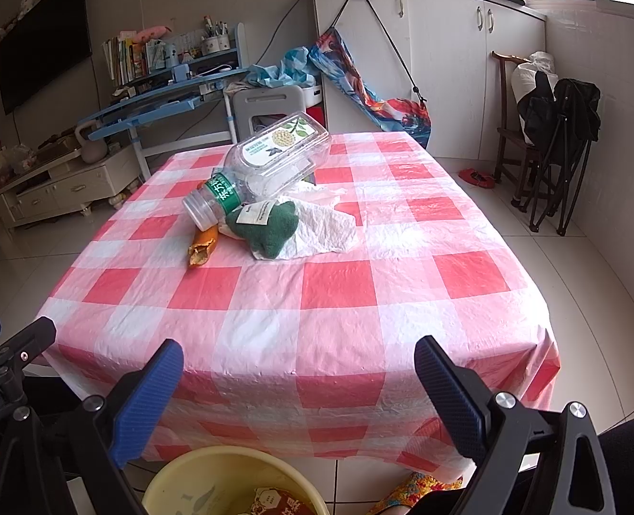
* **the spot at (276,55) camera depth:** 1218 mm
* **larger camera distance the spot at (330,420) or the spot at (507,164):** the spot at (507,164)
* **viewer distance to the spot at (163,298):** 227 mm
* **the spot at (264,468) vs the spot at (112,138) nearer camera:** the spot at (264,468)
* **the spot at (243,171) camera depth:** 253 mm
